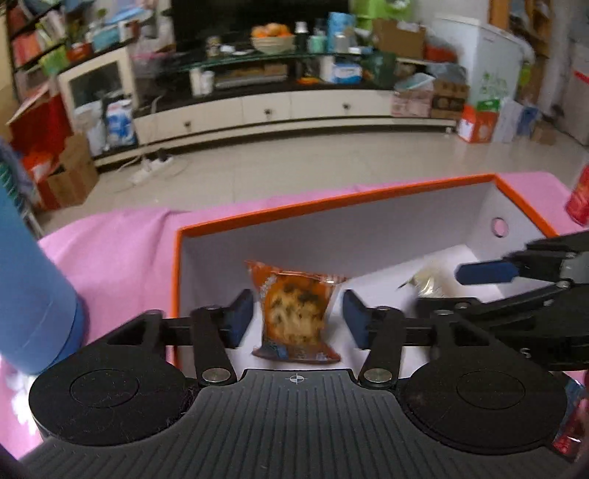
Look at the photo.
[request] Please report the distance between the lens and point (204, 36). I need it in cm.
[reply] Depth: 114.4 cm.
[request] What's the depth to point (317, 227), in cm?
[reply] Roughly 18.8 cm from the viewpoint.
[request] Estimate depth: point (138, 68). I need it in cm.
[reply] 102.8 cm or so.
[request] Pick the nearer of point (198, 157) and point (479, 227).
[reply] The closer one is point (479, 227).
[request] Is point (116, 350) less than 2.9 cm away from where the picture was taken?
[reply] no
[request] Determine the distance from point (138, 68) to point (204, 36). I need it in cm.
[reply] About 39.6 cm apart.
